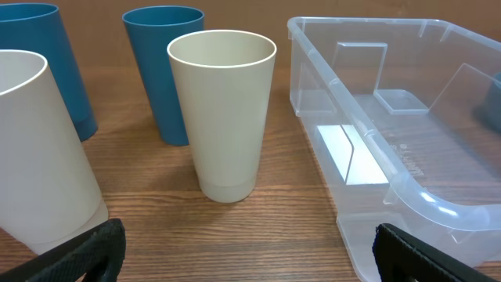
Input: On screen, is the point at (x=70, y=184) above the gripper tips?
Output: yes
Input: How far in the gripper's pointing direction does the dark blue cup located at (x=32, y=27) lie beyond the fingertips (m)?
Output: about 0.213m
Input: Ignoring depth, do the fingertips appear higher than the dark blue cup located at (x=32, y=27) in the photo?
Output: no
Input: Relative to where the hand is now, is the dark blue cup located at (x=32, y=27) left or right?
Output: left
